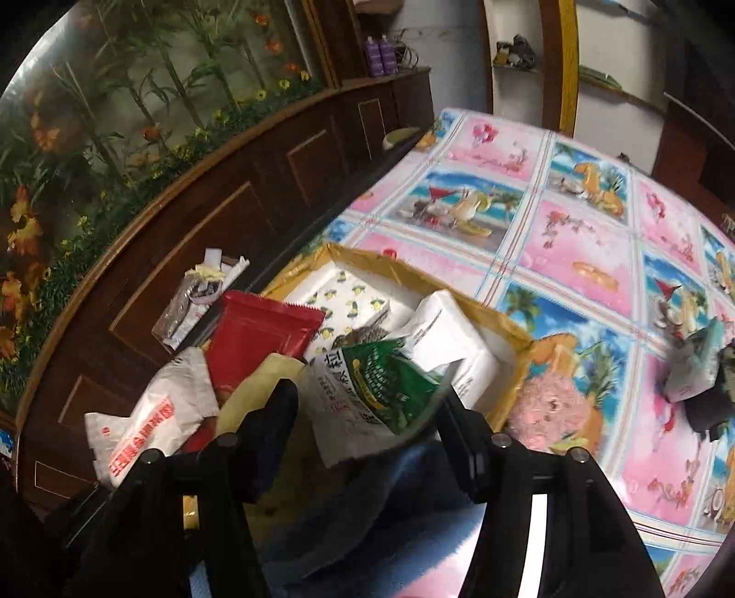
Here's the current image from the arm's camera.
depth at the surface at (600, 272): 196 millimeters
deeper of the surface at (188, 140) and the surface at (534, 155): the surface at (188, 140)
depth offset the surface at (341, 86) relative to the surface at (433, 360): 786 millimeters
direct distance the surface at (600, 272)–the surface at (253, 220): 995 millimeters
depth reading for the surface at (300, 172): 1003 millimeters
